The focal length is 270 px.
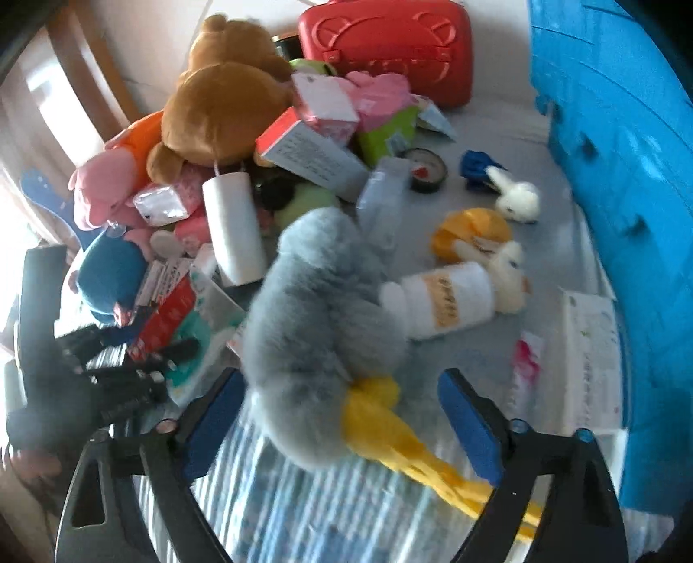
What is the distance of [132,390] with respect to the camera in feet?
0.350

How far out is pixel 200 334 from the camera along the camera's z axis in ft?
0.612

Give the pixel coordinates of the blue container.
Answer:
(627, 181)

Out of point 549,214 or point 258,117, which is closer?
point 258,117

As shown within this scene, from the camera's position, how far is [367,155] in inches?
9.42

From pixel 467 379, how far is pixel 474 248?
9.7 centimetres

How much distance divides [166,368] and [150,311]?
8.1cm

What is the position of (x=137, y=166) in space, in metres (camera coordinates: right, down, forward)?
(-0.213, -0.130, 0.190)

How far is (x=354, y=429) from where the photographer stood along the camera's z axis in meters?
0.121

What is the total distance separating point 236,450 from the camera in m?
0.171

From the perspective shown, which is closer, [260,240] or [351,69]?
[260,240]

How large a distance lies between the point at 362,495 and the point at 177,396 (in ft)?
0.483

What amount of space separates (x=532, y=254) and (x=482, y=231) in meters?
0.068

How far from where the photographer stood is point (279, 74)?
7.46 inches

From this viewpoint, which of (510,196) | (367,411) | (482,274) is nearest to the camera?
(367,411)

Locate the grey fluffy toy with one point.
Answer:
[312, 320]

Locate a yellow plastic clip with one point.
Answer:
(407,437)

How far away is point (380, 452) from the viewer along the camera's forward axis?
11.7 cm

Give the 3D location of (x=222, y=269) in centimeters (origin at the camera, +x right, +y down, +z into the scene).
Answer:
(-10.3, -2.0, 21.1)

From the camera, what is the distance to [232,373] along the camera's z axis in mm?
99
